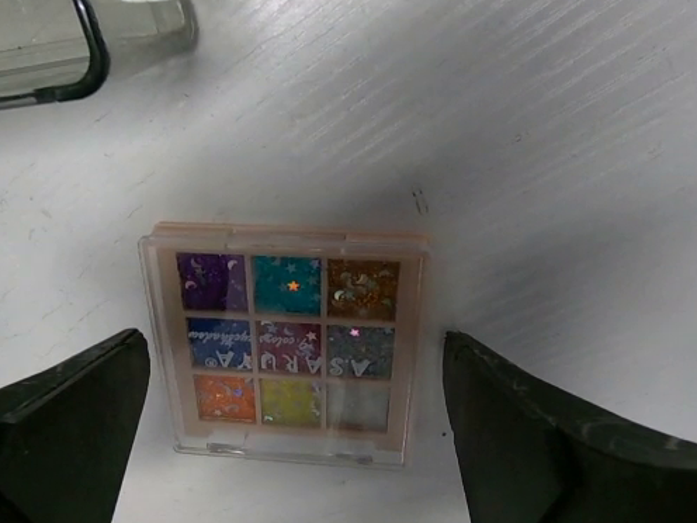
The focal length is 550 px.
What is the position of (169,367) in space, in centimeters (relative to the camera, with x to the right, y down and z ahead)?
(-5.2, 3.1, 15.7)

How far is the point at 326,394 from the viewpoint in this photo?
15.7 centimetres

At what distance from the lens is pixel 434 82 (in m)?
0.122

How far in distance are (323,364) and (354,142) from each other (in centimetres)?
6.1

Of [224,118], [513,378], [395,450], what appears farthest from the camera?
[395,450]

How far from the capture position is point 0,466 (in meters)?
0.077

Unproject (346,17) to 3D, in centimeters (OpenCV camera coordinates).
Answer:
(-0.1, -5.1, 11.7)

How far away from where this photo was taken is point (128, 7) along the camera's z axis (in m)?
0.118

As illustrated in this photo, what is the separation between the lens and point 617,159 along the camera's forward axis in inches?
5.01

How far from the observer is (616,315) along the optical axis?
5.70 inches

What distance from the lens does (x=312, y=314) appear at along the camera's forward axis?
0.475 feet

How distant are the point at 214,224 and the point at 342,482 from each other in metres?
0.096

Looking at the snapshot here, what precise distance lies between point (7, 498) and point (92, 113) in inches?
3.45

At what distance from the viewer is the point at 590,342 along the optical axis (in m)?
0.149

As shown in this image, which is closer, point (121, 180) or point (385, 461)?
point (121, 180)

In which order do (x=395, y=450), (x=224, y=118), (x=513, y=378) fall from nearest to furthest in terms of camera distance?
(x=513, y=378)
(x=224, y=118)
(x=395, y=450)

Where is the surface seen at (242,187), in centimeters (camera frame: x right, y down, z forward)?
(-2.6, -1.8, 13.5)

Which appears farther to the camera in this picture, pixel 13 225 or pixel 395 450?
pixel 395 450

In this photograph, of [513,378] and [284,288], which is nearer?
[513,378]

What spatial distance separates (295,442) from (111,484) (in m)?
0.062

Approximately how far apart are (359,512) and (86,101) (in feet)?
0.493

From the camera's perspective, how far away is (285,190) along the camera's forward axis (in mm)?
135

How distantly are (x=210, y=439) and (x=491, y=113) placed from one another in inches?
4.92
